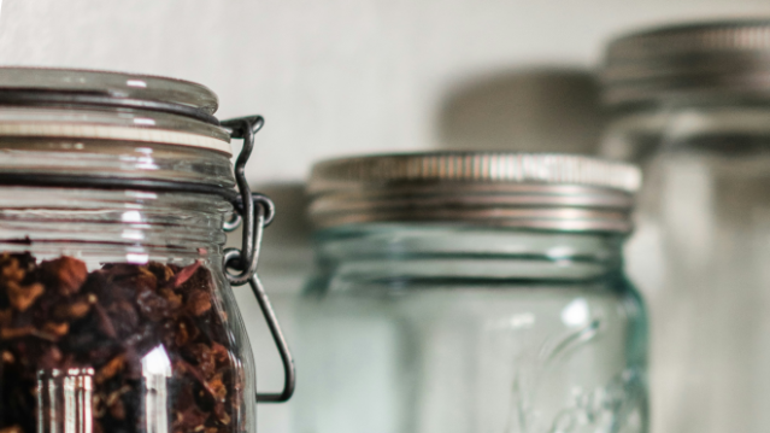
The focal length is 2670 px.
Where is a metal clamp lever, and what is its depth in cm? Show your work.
Location: (251, 249)
Edge pixels: (236, 120), (277, 399)
Size in the image = sqrt((277 - 236)**2 + (399 - 120)**2) = 282 px
Real size ~ 6.9 cm
Depth = focal length * real size / size in the image = 2670 * 6.9 / 282 = 65.3 cm
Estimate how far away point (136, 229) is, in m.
0.629
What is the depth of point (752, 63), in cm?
77.9
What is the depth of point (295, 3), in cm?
75.9
